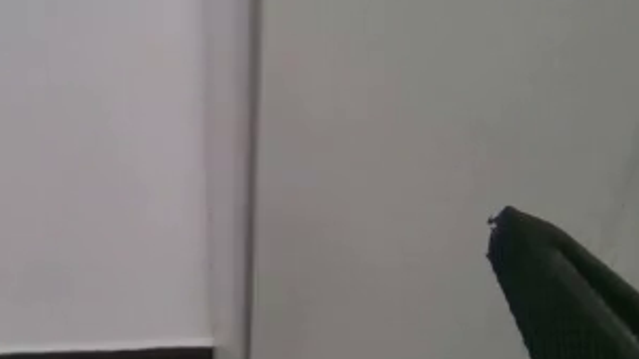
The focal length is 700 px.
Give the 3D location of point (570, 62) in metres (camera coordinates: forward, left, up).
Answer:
(0.361, -0.114, 0.053)

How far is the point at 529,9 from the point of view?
1.125 ft

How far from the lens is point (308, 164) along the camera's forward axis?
1.158 ft

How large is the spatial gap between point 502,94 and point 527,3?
43mm

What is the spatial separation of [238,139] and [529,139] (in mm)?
146

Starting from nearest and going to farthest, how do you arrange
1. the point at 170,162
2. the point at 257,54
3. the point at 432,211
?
the point at 257,54 < the point at 432,211 < the point at 170,162

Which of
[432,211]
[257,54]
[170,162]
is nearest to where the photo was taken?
[257,54]

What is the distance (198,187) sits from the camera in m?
0.592

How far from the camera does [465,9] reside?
33.5 centimetres

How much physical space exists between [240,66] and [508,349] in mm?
257

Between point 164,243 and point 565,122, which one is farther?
point 164,243

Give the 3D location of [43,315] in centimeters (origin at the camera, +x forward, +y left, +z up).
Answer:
(61.8, 26.2, -12.8)

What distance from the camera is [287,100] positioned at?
0.333m

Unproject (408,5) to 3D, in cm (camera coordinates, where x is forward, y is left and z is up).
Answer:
(32.7, -3.6, 7.5)

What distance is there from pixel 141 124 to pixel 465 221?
28.1 cm

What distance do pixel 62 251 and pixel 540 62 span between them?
0.421 metres

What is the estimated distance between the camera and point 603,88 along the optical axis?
1.220 feet

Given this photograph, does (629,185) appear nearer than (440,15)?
No

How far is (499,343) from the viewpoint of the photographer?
0.450 metres

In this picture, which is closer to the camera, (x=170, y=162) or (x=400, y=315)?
(x=400, y=315)

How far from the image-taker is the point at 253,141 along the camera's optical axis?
339 mm

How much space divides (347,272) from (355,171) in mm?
64

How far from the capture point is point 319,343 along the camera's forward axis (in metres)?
0.417
